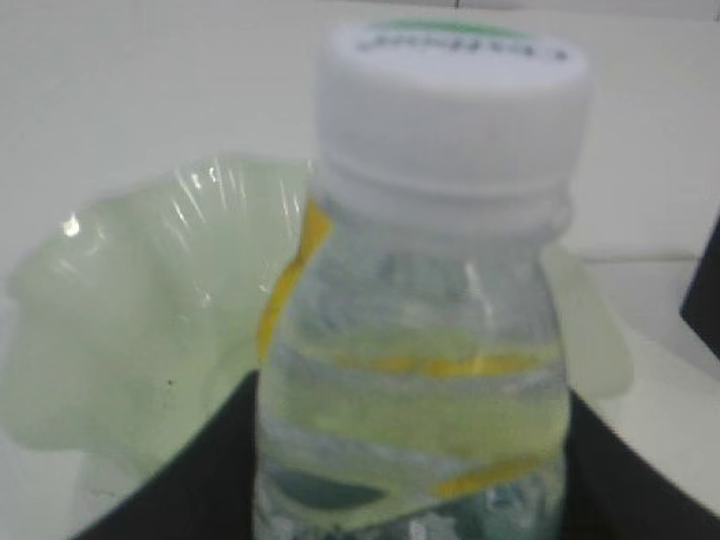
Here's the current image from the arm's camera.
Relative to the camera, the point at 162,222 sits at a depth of 31 centimetres.
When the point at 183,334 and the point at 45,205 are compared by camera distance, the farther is the point at 45,205.
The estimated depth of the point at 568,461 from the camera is 9 centimetres.
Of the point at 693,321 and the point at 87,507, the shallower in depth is the point at 87,507.
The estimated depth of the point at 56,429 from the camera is 20 centimetres.
